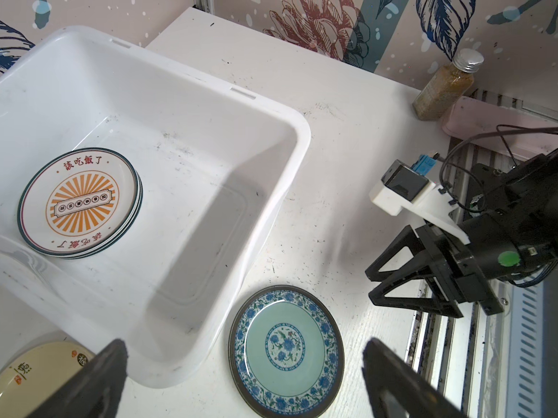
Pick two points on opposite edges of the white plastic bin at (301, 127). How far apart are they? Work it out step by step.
True size ≈ 32.8 cm
Opposite edges: (28, 304), (153, 53)
Size in pixels = √((153 − 28)² + (304 − 53)²) = 280 px
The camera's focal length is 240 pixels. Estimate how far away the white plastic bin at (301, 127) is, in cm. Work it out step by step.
Distance from the camera = focal length × true size ÷ size in pixels = 240 × 32.8 ÷ 280 = 28.1 cm
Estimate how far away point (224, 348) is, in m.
0.334
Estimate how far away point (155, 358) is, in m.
0.209
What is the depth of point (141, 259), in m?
0.379
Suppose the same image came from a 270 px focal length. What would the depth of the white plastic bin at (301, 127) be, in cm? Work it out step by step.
Distance from the camera = focal length × true size ÷ size in pixels = 270 × 32.8 ÷ 280 = 31.6 cm
